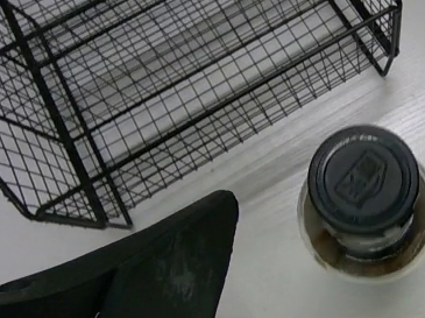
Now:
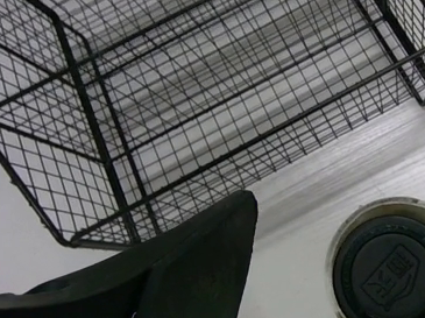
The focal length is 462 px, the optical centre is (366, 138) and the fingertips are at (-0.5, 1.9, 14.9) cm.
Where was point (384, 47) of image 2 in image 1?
[343, 19]
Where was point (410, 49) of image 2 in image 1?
[368, 17]
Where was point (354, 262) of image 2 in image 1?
[326, 169]
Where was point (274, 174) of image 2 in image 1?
[240, 145]
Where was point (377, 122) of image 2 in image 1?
[340, 93]
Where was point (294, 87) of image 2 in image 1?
[256, 60]
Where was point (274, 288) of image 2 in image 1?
[246, 258]
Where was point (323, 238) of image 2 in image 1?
[291, 207]
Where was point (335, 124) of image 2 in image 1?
[299, 91]
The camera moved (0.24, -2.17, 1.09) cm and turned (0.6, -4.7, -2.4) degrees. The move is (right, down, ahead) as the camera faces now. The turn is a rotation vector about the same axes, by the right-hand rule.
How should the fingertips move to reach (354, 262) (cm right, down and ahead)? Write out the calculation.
In image 1: (326, 169)
Lens distortion: small
With the camera's turn undone = (326, 169) rotated by (-0.6, 4.7, 2.4) degrees = (363, 173)
Parallax in y = 173 - 262 = -89 px
Pixels from centre = 173 - 138 = 35 px
Depth = (focal length * move down - pixels from centre * move ahead) / parallax = (462 * (-2.17) - 35 * 1.09) / (-89) = (-1002.54 - 38.15) / (-89) = -1040.69 / (-89) = 11.7 cm
Right of the camera = (x - centre x) * depth / focal length = (354 - 366) * 11.7 / 462 = -0.3 cm
Down from the camera = (y - centre y) * depth / focal length = (262 - 138) * 11.7 / 462 = 3.1 cm
Offset = (right, down, depth) - fingertips = (-0.3, 3.1, 11.7) - (-0.5, 1.9, 14.9) = (0.2, 1.2, -3.2) cm
Would the fingertips close on that exact spot? maybe
